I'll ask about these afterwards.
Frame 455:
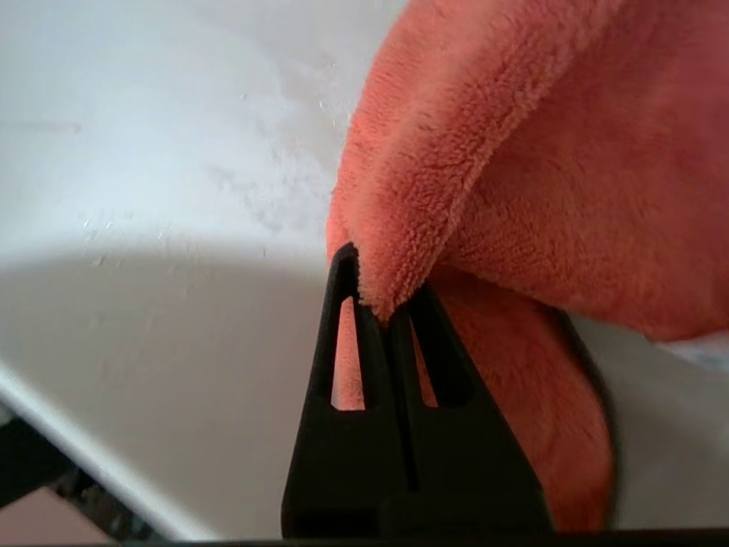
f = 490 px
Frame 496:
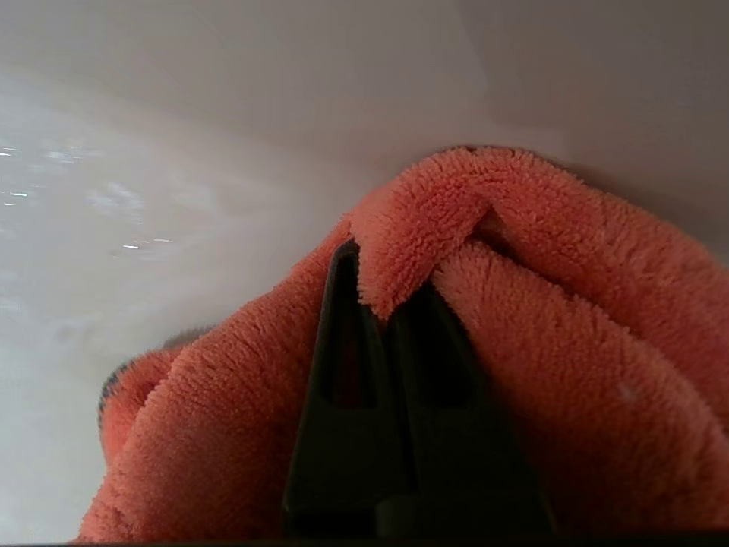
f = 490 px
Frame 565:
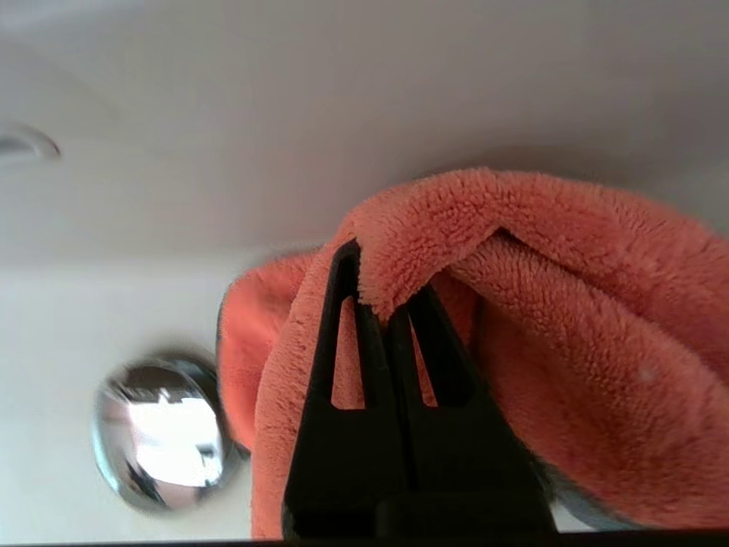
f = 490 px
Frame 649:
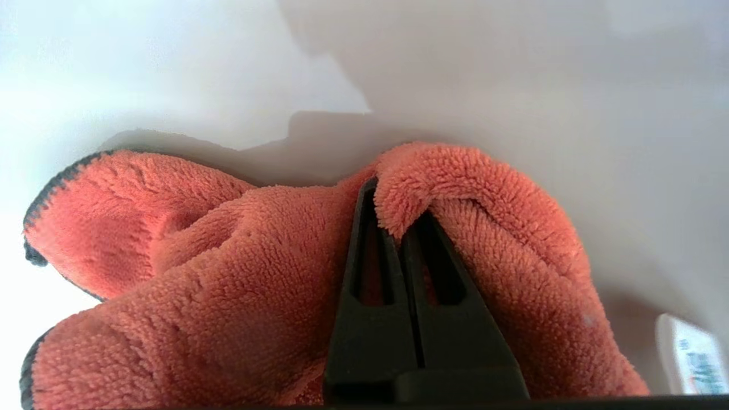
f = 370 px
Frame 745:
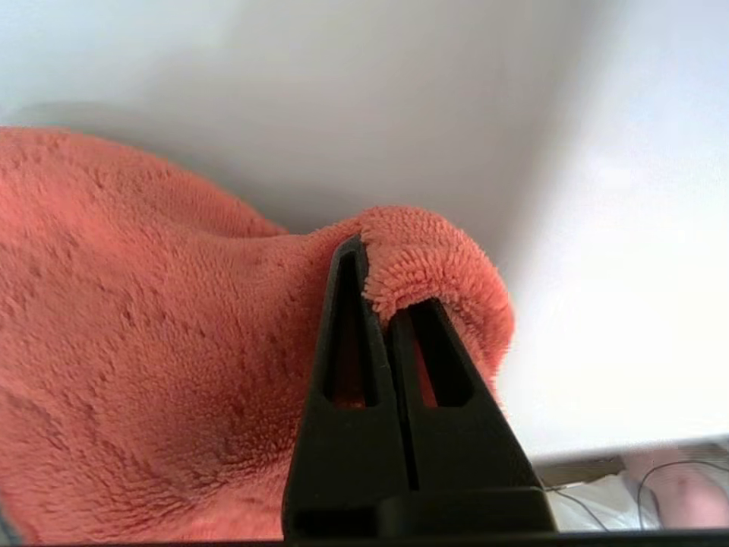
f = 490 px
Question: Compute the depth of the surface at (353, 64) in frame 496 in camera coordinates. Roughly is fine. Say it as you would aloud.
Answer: Eleven centimetres.

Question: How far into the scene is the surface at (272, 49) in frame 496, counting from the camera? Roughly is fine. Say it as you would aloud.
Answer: Eleven centimetres.

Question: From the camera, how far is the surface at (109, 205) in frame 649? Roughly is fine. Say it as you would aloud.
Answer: Twelve centimetres.

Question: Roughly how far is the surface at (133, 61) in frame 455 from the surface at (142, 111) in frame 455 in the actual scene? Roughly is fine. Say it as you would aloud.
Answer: Two centimetres.

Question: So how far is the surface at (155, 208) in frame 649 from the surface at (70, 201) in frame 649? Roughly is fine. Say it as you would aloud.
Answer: Three centimetres.

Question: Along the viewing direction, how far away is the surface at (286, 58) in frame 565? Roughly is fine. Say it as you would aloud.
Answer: Thirteen centimetres.

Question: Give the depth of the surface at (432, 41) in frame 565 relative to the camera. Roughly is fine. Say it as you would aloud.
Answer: Thirteen centimetres.

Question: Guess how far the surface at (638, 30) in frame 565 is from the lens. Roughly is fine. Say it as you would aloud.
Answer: Twelve centimetres.

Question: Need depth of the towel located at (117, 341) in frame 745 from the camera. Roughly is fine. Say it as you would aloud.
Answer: Fourteen centimetres.

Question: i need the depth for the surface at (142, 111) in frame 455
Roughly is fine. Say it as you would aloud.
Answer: Twenty-three centimetres.

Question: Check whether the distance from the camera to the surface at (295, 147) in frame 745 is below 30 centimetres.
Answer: Yes.

